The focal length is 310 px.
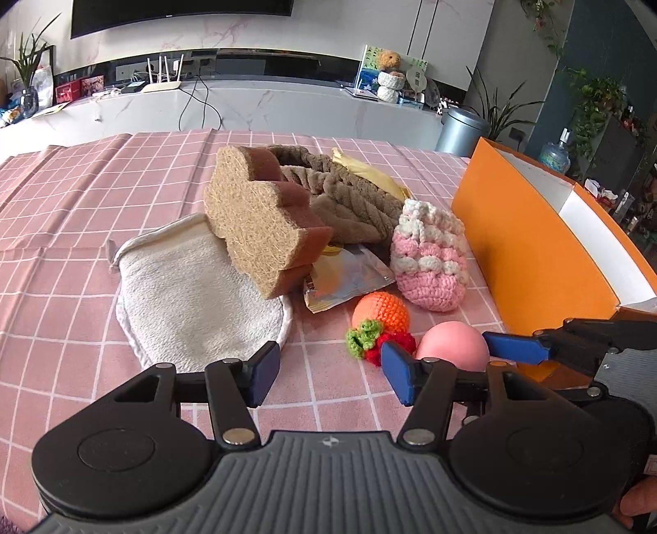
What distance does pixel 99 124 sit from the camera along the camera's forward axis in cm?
107.7

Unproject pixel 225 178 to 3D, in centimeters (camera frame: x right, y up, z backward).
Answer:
(-8.2, 7.4, -22.1)

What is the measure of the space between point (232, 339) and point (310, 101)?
1.421m

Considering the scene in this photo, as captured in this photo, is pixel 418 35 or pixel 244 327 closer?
pixel 244 327

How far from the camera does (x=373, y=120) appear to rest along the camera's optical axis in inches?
57.00

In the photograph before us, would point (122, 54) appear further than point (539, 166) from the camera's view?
Yes

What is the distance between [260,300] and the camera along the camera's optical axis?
23.2 centimetres

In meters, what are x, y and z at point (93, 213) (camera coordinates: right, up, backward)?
(-0.280, 0.072, -0.278)

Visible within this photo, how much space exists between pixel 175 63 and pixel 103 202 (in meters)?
1.413

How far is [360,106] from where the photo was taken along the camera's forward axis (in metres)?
1.382

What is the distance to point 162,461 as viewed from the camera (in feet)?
0.153

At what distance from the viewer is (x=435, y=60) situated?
4.696ft

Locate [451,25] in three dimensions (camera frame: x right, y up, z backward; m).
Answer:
(0.717, 1.477, -1.258)

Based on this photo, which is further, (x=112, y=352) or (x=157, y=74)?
(x=157, y=74)

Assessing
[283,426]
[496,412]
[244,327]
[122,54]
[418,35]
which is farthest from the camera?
[418,35]

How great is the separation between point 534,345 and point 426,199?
0.308 meters

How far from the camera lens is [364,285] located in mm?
251

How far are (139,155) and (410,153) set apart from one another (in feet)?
1.626

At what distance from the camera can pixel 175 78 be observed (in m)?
1.192

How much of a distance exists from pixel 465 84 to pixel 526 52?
0.628 metres

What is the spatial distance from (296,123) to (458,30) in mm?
1190

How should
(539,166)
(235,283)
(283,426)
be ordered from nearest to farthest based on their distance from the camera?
(283,426) < (235,283) < (539,166)

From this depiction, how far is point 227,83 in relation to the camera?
4.085ft
